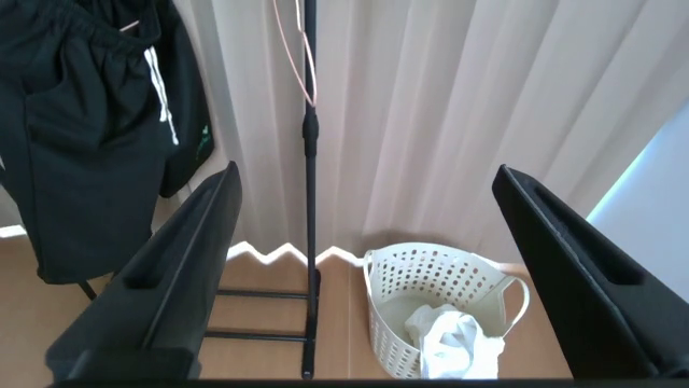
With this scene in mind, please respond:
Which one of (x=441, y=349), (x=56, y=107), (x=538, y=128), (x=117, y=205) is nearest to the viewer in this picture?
(x=56, y=107)

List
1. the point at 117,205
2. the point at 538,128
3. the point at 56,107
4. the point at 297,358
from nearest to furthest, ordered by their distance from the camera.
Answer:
the point at 56,107 < the point at 117,205 < the point at 538,128 < the point at 297,358

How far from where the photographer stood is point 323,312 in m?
1.314

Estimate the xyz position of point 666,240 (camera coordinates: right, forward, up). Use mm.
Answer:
(904, 974, -130)

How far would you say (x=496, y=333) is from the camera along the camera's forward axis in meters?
0.991

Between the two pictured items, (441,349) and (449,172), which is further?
(449,172)

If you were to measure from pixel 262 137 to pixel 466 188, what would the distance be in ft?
2.300

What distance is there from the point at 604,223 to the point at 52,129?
150.9cm

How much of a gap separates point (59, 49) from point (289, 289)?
105.9cm

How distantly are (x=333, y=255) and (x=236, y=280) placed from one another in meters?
0.405

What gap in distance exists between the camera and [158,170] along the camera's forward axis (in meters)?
0.743

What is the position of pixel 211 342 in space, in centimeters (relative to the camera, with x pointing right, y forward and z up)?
(-45.0, 120.0, -50.7)

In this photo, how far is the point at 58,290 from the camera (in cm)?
130.0

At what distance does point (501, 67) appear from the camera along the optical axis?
35.33 inches

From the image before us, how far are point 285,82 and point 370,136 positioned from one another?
29.4cm

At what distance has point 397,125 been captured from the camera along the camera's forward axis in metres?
1.033

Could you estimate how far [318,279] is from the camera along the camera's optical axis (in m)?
1.387

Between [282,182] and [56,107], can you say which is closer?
[56,107]

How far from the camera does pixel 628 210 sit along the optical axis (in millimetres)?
1104

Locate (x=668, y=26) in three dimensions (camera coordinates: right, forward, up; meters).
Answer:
(0.759, 0.818, 0.391)

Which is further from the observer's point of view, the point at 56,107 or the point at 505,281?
the point at 505,281

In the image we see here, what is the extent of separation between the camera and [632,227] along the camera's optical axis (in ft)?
3.565

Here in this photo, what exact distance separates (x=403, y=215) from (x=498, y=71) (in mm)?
599
